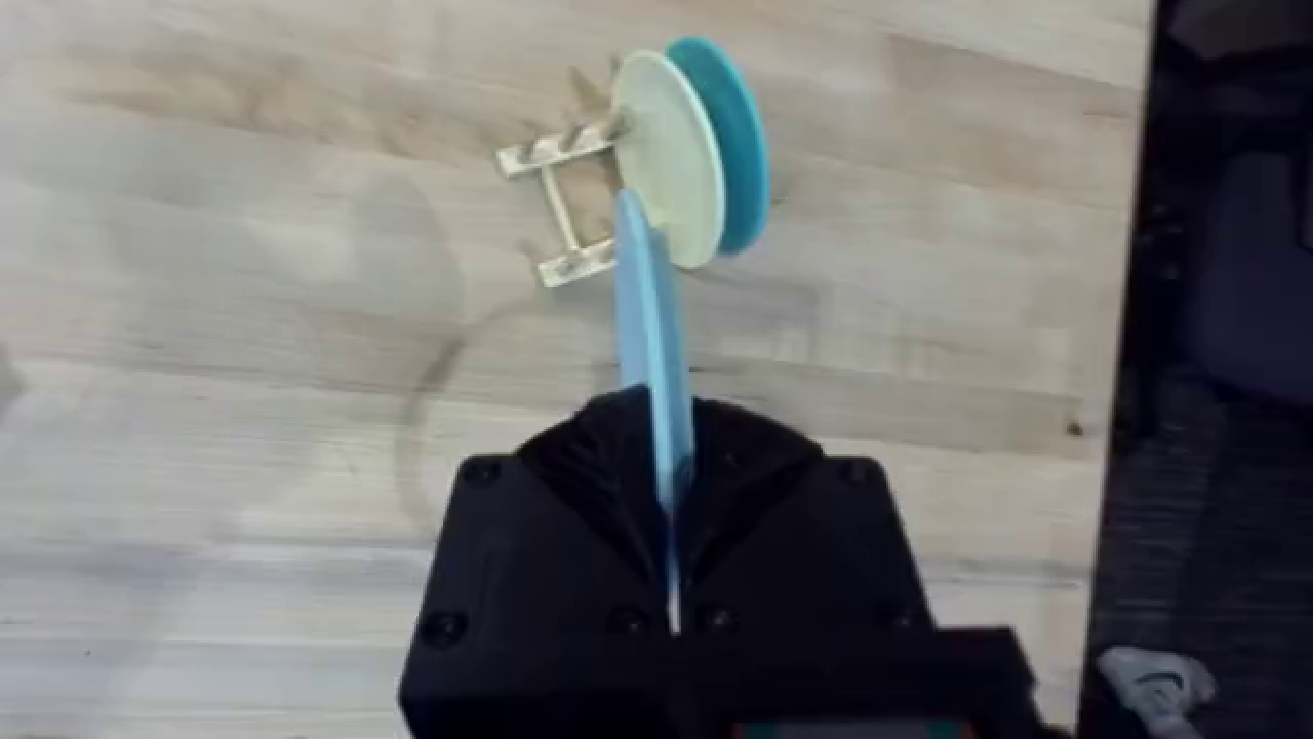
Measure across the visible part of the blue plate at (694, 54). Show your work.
Actual size ≈ 10.2 cm
Edges: (702, 40), (754, 241)
Size in pixels = sqrt((754 - 702)^2 + (241 - 40)^2) = 208 px
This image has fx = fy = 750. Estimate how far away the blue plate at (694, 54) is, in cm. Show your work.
Distance from the camera = focal length * actual size / size in pixels = 750 * 10.2 / 208 = 36.8 cm
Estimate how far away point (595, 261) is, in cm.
44.5
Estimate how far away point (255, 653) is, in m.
0.42
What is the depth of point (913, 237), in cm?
51.2
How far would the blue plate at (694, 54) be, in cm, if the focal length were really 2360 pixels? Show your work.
Distance from the camera = focal length * actual size / size in pixels = 2360 * 10.2 / 208 = 115.7 cm
